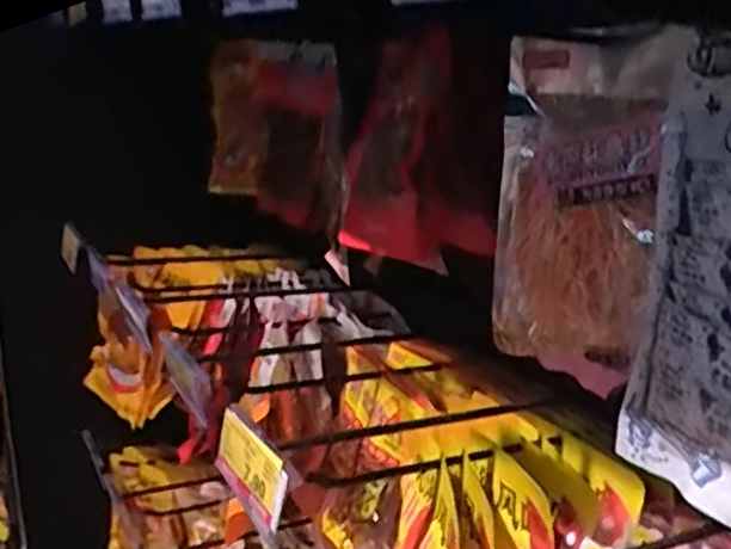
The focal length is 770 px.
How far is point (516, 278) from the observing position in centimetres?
58.1

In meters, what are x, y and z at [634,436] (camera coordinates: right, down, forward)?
(0.161, 0.097, 0.460)

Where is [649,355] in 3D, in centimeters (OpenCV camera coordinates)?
(16.3, 4.6, 44.3)

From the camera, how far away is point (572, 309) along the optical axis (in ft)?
1.78

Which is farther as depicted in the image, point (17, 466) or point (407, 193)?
point (17, 466)

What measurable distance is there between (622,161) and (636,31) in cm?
8.1

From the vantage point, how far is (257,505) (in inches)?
17.40

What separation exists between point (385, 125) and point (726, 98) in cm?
29.1

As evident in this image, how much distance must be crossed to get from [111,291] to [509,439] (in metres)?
0.54

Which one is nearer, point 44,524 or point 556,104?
point 556,104

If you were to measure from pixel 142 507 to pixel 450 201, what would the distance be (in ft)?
2.22

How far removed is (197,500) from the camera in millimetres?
1007

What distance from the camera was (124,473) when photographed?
107.5cm

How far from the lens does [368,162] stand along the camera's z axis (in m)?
0.65

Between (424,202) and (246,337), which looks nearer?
(424,202)

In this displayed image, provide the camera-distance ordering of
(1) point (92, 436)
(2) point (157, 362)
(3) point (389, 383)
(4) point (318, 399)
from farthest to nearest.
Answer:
(1) point (92, 436)
(2) point (157, 362)
(4) point (318, 399)
(3) point (389, 383)

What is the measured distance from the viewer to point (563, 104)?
0.55m

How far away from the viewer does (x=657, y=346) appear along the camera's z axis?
0.43m

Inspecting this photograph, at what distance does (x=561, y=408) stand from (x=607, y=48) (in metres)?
0.27

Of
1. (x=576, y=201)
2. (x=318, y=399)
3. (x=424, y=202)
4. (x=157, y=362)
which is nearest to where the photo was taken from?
(x=576, y=201)

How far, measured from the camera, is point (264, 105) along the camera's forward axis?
0.90 metres

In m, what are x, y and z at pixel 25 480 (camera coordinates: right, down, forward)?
(-0.489, 0.297, 1.112)

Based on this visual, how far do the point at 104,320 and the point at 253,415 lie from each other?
1.110 ft
